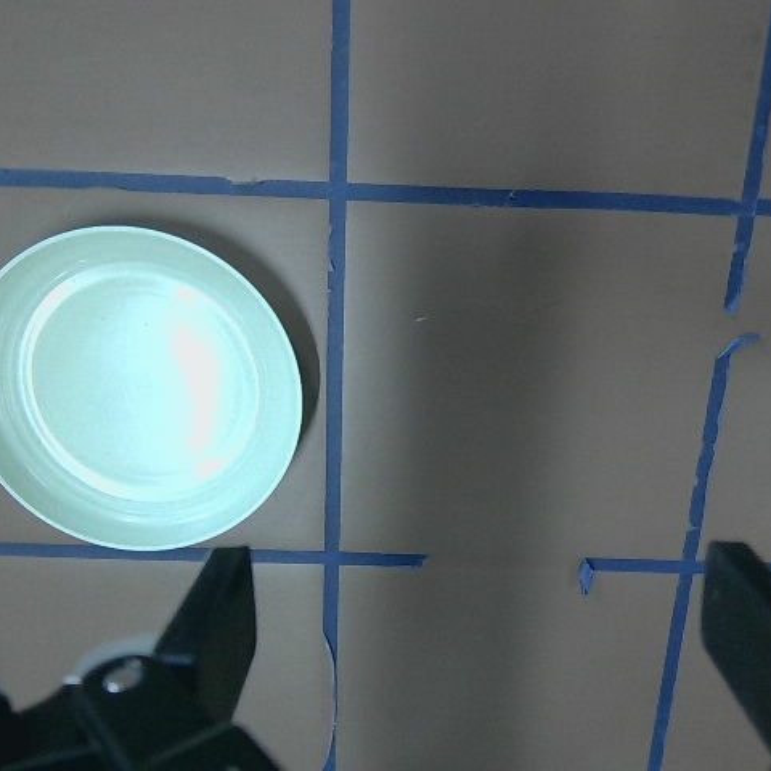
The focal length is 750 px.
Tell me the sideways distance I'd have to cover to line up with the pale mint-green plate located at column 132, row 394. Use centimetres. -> Left: 19.4 cm.
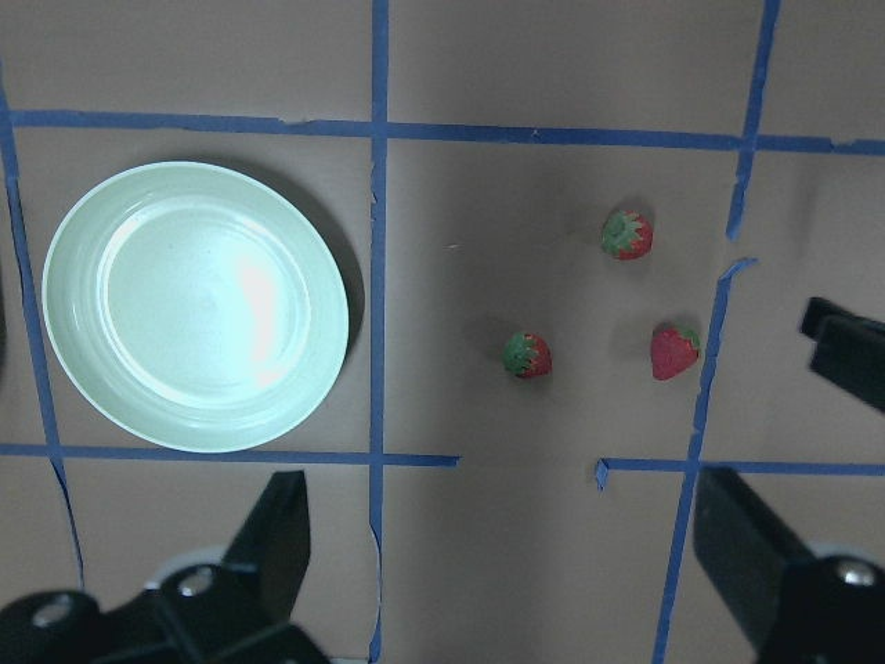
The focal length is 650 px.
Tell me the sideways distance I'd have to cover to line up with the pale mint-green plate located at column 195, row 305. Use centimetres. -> Left: 19.3 cm.
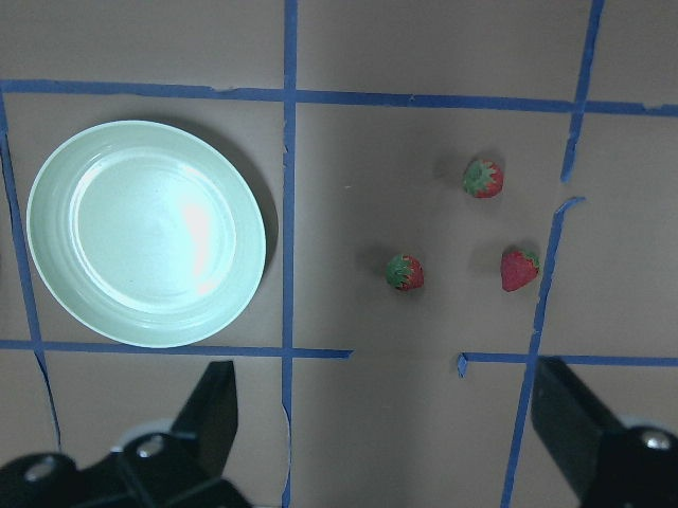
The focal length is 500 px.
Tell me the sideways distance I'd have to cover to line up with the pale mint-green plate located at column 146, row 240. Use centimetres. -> Left: 19.3 cm.
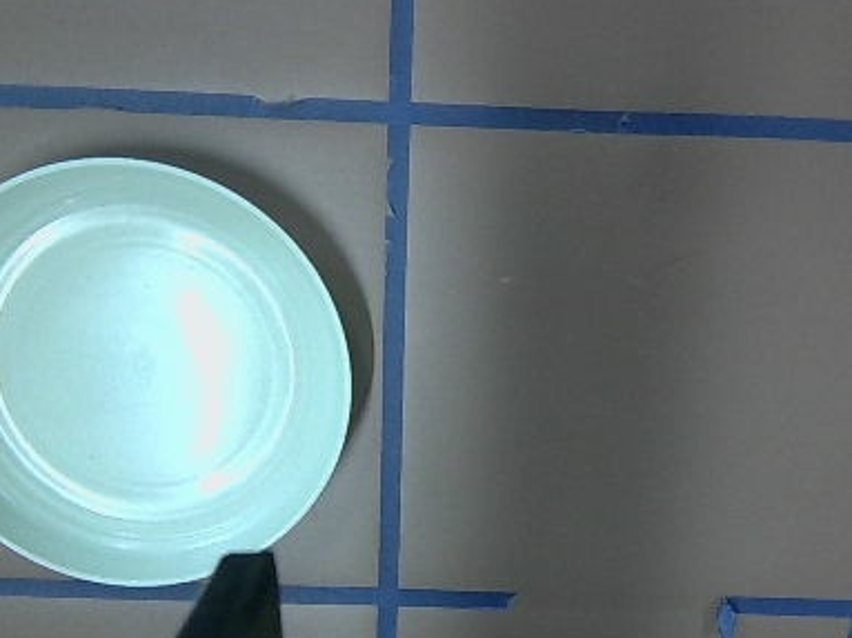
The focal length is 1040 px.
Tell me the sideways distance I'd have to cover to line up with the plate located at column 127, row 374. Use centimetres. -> Left: 19.6 cm.
